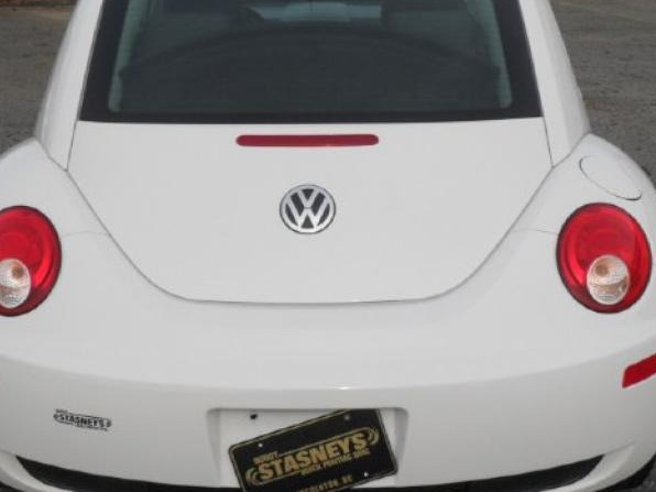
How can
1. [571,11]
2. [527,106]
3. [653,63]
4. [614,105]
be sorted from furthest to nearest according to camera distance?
[571,11], [653,63], [614,105], [527,106]

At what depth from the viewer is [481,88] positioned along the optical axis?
3352mm

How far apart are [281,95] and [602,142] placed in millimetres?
864

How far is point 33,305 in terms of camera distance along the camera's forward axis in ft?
9.39

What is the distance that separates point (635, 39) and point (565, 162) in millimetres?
9172

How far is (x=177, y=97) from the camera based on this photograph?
10.9ft

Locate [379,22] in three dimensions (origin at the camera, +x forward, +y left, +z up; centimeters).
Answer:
(369, -15, 64)

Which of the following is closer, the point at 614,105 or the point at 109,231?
the point at 109,231

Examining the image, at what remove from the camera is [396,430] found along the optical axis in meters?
2.71

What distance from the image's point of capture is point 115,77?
337cm

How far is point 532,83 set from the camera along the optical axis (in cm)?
332

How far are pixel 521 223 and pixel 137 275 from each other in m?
0.87

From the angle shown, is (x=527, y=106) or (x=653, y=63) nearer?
(x=527, y=106)

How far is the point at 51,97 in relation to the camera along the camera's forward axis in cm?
340

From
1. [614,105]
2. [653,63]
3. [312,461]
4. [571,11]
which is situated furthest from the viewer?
[571,11]

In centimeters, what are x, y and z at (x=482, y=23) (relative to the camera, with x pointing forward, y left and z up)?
(356, -42, 61)

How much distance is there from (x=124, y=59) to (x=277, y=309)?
3.29 feet

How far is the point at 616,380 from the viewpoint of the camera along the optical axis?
9.24ft

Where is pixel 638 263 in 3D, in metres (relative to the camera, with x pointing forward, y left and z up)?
(2.97, -0.70, -0.04)

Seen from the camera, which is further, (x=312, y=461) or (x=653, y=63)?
(x=653, y=63)

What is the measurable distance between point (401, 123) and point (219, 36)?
70 centimetres

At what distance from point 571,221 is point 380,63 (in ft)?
2.52

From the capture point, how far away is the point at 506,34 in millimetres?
3453
